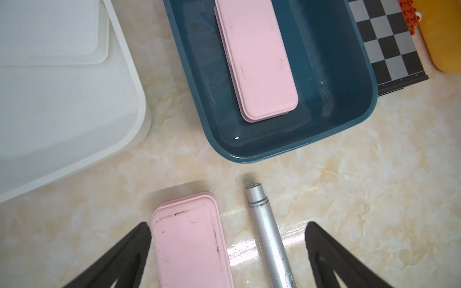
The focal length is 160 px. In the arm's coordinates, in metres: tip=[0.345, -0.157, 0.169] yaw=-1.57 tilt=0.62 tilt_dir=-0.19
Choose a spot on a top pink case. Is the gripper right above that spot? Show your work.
Top pink case: at (263, 81)
Spot straight below the gripper: (215, 190)
Gap right in the picture ≈ 0.066 m
Gap up in the picture ≈ 0.148 m
Picture right, in the arm's axes = (cos(yaw), sin(yaw)) = (cos(-1.57), sin(-1.57)) = (0.001, -1.000)
Picture up, in the arm's axes = (-sin(yaw), cos(yaw)) = (1.000, 0.001)
Move = gap right × picture right + gap up × picture up = 0.066 × (0.001, -1.000) + 0.148 × (1.000, 0.001) = (0.148, -0.066) m
Goal = tip + move = (0.345, -0.157) + (0.148, -0.066) = (0.493, -0.223) m
Distance to move = √(0.148² + (-0.066)²) = 0.162 m
Lined up (within 0.02 m)? 0.162 ≥ 0.02, so no
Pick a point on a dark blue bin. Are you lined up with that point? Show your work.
Dark blue bin: at (335, 81)
Spot straight below the gripper: (215, 190)
Gap right in the picture ≈ 0.196 m
Gap up in the picture ≈ 0.163 m
Picture right, in the arm's axes = (cos(yaw), sin(yaw)) = (cos(-1.57), sin(-1.57)) = (0.001, -1.000)
Picture up, in the arm's axes = (-sin(yaw), cos(yaw)) = (1.000, 0.001)
Move = gap right × picture right + gap up × picture up = 0.196 × (0.001, -1.000) + 0.163 × (1.000, 0.001) = (0.163, -0.196) m
Goal = tip + move = (0.345, -0.157) + (0.163, -0.196) = (0.508, -0.353) m
Distance to move = √(0.163² + (-0.196)²) = 0.255 m
Lined up (within 0.02 m)? 0.255 ≥ 0.02, so no
